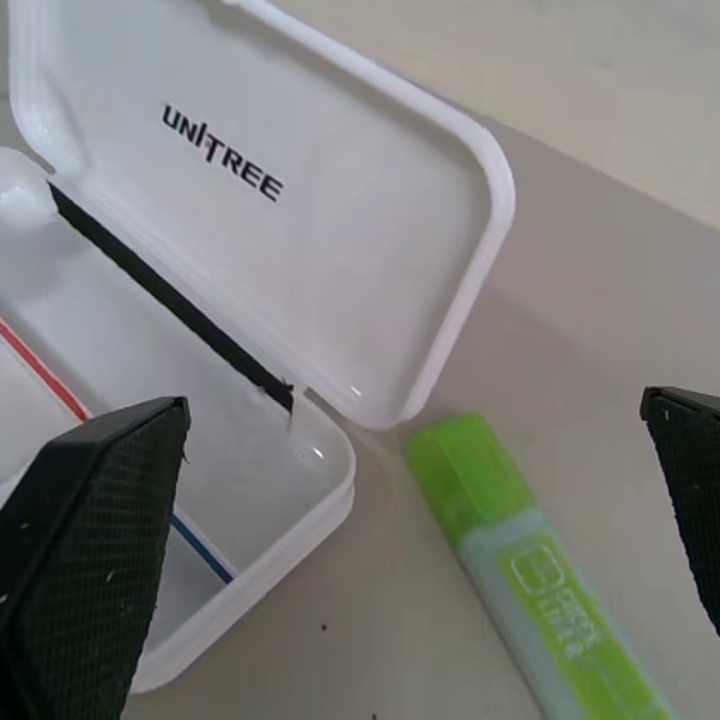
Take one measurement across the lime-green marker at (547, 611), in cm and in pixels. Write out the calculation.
Physical span ≈ 2.5 cm
Edge pixels: (503, 640), (585, 587)
Span in pixels = √((585 − 503)² + (640 − 587)²) = 98 px
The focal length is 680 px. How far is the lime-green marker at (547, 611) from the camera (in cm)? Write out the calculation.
Distance = focal length × physical span ÷ span in pixels = 680 × 2.5 ÷ 98 = 17.3 cm
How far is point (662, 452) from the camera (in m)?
0.10
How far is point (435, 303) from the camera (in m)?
0.16
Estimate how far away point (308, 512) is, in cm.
19.4
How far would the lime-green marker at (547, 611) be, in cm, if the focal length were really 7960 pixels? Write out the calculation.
Distance = focal length × physical span ÷ span in pixels = 7960 × 2.5 ÷ 98 = 203.1 cm
